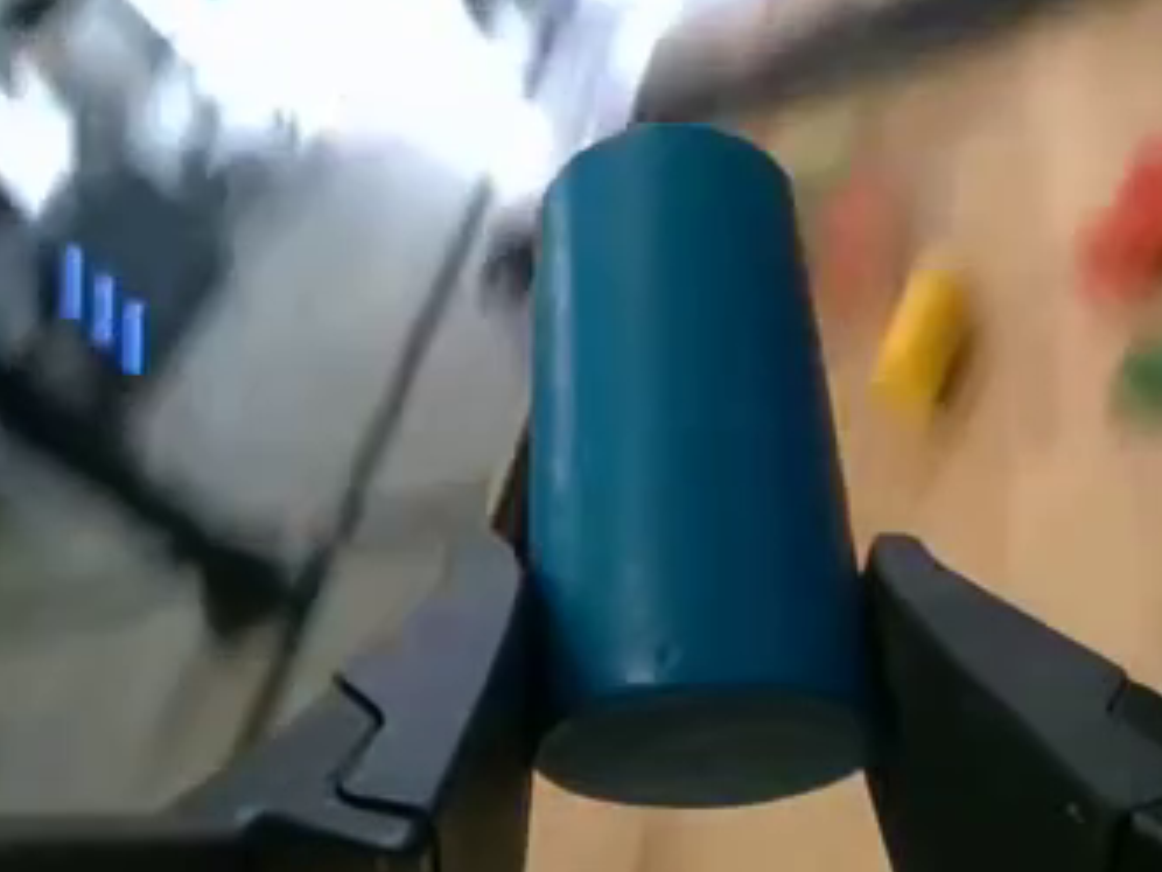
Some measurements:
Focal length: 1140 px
> Work out how long the blue cylinder at (691, 523) is.
0.2 feet
> How far off is the blue bar at (131, 316) from whoever took this picture?
9.4 feet
> In this image, is the blue cylinder at (691, 523) narrower than 0.2 feet? Answer yes or no.
yes
